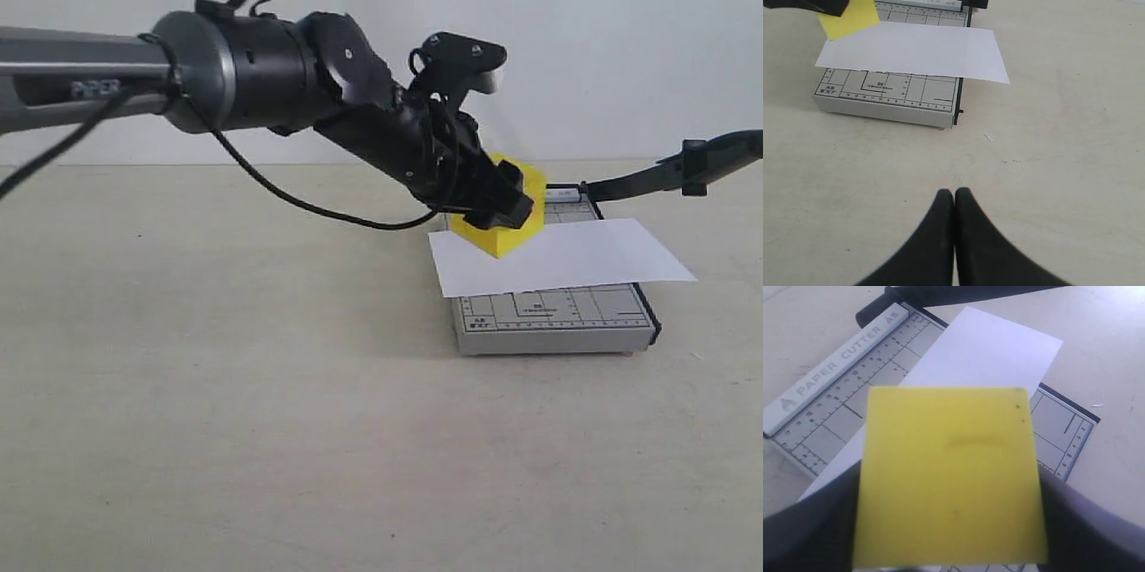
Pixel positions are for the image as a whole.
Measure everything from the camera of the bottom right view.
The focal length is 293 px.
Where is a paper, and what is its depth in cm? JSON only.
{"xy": [984, 352], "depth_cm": 28.5}
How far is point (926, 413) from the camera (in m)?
0.11
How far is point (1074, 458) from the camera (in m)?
0.24
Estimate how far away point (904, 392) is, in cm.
10.9
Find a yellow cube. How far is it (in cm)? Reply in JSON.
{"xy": [949, 473], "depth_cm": 9.9}
